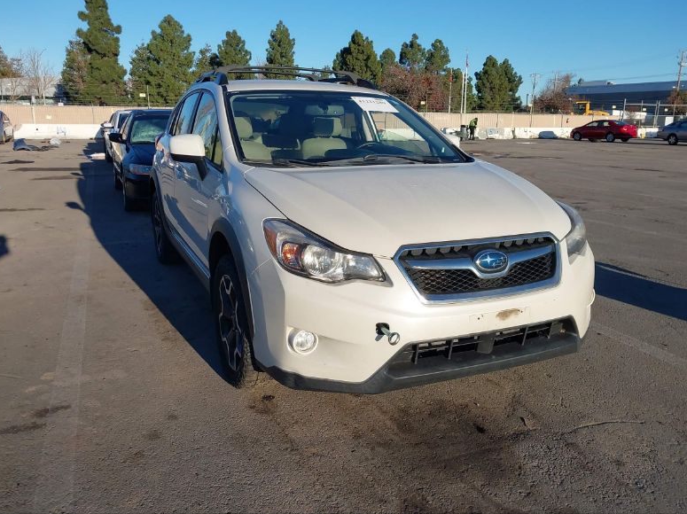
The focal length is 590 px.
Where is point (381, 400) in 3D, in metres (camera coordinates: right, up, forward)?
(0.23, -0.85, 3.51)

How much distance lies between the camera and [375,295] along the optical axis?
274cm

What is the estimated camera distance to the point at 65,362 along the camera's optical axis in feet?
13.3

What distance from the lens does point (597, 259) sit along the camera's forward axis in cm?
668

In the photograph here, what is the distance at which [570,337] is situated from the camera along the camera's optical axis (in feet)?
10.5

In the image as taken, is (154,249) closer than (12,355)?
No

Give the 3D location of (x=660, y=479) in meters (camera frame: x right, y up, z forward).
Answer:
(1.48, -1.04, 2.73)

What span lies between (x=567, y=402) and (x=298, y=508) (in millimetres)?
1770

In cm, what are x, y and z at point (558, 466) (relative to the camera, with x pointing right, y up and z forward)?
(104, -102, 285)

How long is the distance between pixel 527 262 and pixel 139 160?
786 cm

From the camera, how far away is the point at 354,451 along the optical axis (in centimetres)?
299

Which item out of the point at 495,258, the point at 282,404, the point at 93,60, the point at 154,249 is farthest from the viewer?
the point at 93,60

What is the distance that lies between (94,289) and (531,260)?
4.35 meters

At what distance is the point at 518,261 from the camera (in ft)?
9.72

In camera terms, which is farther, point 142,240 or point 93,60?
point 93,60

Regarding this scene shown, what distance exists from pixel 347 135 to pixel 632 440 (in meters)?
2.73

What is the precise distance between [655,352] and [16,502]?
3.97 meters

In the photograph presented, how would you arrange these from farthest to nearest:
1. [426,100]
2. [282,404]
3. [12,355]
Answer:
[426,100] → [12,355] → [282,404]

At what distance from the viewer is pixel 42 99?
69.1m

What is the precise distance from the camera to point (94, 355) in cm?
419

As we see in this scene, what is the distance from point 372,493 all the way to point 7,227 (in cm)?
798

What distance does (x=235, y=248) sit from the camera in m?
3.22
